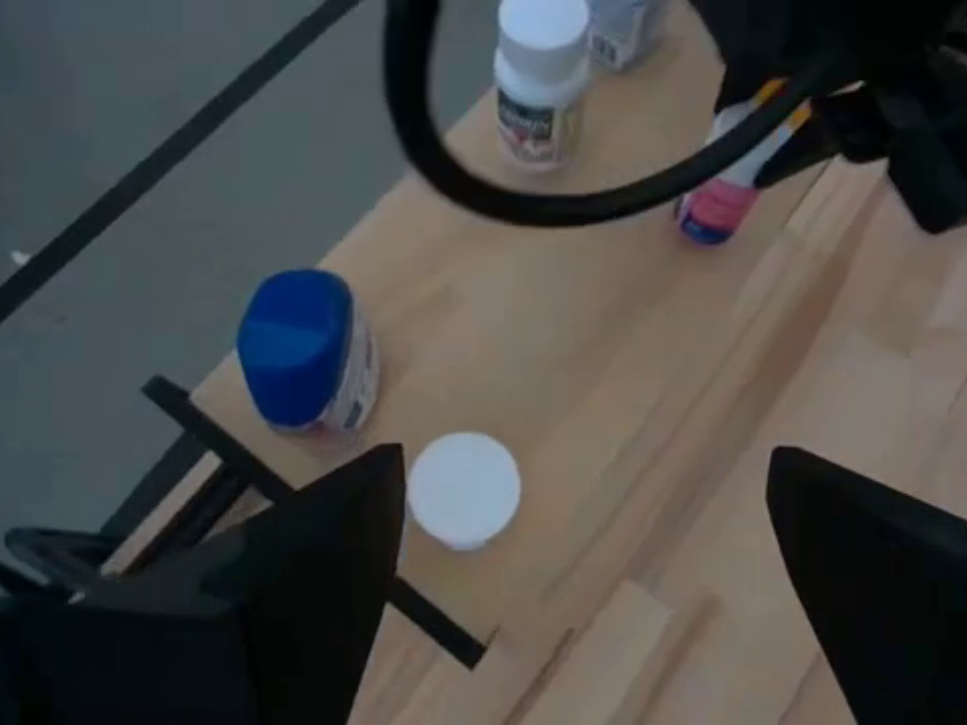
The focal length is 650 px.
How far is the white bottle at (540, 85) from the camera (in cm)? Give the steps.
True size ~ 4.6 cm
Opposite edges: (496, 85), (587, 85)
Apparent size = 587 - 496 = 91 px
Depth = focal length * true size / apparent size = 650 * 4.6 / 91 = 32.9 cm
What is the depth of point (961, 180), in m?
0.209
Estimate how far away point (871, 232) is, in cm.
55.5
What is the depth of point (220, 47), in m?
1.641
